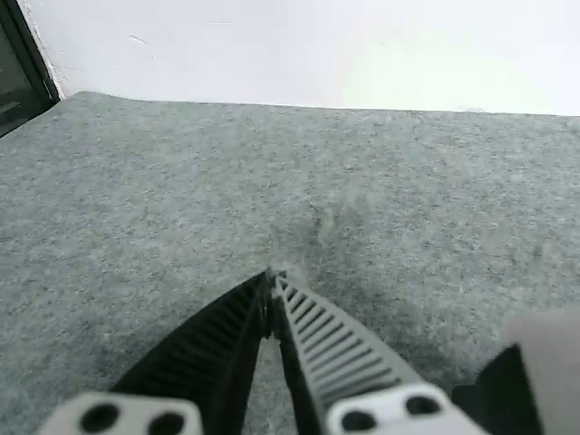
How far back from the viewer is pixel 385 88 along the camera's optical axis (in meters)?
0.428

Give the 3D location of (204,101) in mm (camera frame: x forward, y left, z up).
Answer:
(492, 103, 141)

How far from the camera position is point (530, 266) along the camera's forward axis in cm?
25.6

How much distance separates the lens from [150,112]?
1.577ft

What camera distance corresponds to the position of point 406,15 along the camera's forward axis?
1.252ft

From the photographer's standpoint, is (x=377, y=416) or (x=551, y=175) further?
(x=551, y=175)

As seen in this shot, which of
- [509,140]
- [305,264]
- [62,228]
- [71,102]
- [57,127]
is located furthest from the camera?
[71,102]

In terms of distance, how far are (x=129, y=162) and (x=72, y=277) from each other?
14.9cm

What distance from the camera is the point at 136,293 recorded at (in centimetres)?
26.8

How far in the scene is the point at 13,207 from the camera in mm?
352

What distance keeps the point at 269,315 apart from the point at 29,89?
529 mm

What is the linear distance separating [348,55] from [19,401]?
1.272 feet

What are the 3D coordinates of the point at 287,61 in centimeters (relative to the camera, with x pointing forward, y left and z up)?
(43.6, 0.2, 16.7)

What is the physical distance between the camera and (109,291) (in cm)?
27.1

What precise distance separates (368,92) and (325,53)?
61 millimetres

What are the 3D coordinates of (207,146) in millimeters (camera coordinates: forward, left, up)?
(410, 82, 72)

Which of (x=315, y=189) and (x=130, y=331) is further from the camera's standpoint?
(x=315, y=189)

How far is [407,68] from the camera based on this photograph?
41.0 centimetres

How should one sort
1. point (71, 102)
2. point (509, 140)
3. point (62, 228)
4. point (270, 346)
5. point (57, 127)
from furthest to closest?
point (71, 102) > point (57, 127) > point (509, 140) > point (62, 228) > point (270, 346)

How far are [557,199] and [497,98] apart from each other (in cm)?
14.6

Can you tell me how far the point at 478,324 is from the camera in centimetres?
22.8

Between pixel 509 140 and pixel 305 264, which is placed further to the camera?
pixel 509 140

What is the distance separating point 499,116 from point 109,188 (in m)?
0.377
